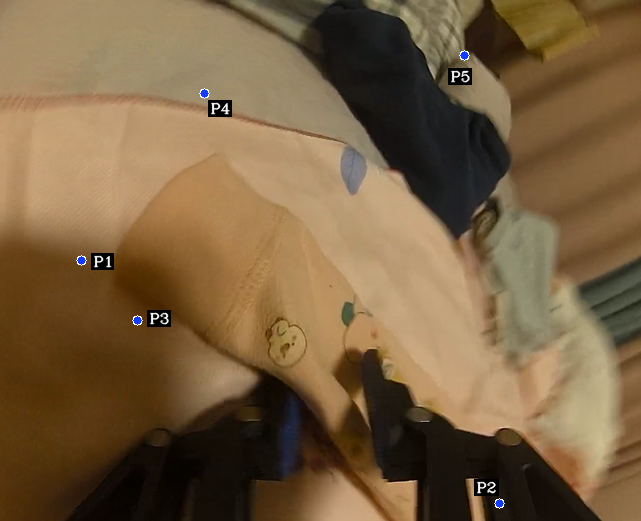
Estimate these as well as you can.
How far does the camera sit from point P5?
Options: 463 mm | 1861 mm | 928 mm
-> 463 mm
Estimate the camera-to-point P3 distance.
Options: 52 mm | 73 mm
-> 73 mm
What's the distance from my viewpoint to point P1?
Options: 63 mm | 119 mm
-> 63 mm
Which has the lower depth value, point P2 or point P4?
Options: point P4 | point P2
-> point P2
